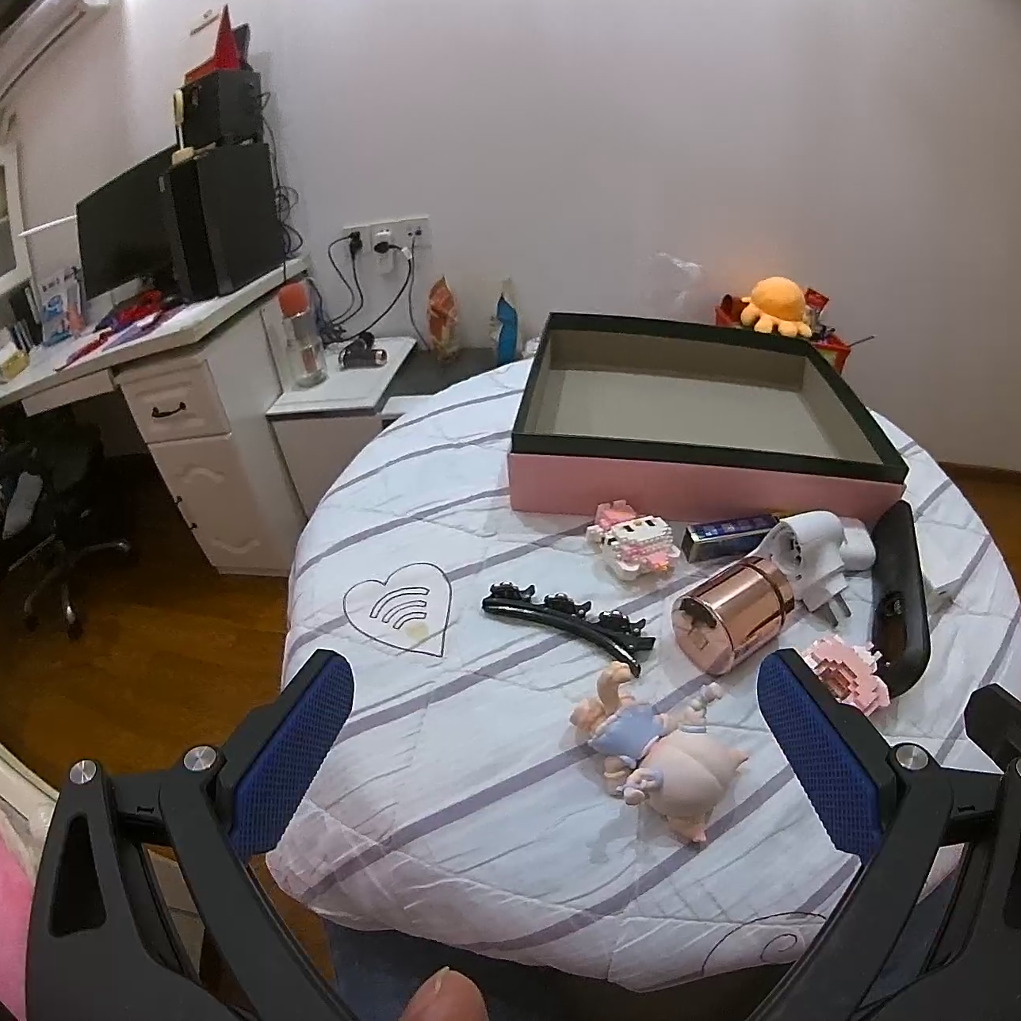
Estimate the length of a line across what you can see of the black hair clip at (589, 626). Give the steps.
True size ≈ 9.1 cm
Opposite edges: (493, 585), (647, 651)
Size in the image = √((647 - 493)² + (651 - 585)²) = 168 px
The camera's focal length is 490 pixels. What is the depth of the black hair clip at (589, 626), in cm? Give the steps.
Depth = focal length · true size / size in the image = 490 · 9.1 / 168 = 26.5 cm
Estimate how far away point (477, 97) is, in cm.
86.4
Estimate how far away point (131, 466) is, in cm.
162.9
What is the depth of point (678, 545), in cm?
30.8
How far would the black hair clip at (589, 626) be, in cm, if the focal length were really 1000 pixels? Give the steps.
Depth = focal length · true size / size in the image = 1000 · 9.1 / 168 = 54.2 cm
